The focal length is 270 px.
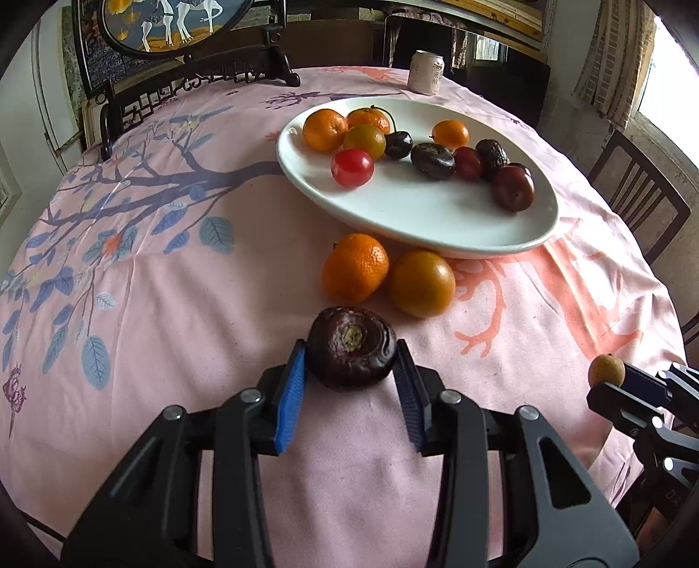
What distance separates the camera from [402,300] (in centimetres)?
13.4

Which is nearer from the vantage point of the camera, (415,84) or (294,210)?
(294,210)

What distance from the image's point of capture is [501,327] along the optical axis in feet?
0.48

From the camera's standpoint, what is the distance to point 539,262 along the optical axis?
0.18m

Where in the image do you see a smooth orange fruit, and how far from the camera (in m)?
(420, 283), 0.128 m

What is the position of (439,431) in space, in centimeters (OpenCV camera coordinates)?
(2.7, 4.7, 6.9)

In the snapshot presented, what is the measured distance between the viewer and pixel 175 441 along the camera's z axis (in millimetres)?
52

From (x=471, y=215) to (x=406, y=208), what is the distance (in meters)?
0.06

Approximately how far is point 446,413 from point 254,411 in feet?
0.20

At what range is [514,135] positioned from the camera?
1.100ft

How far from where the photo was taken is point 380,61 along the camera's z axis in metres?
0.87

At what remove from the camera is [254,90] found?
39.2cm

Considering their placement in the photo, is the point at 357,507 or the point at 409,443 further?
the point at 409,443

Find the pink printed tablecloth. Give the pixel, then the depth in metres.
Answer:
[174, 306], 0.139 metres

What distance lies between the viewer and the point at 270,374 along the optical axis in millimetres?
96

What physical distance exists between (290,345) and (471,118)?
1.053ft

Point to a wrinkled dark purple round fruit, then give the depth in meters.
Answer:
(351, 353), 0.109 meters

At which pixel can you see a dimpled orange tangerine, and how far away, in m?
[354, 268], 0.129 m

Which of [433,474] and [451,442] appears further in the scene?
[433,474]

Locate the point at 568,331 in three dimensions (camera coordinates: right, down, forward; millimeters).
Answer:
(158, 40, 143)

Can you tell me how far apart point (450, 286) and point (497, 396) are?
68 millimetres
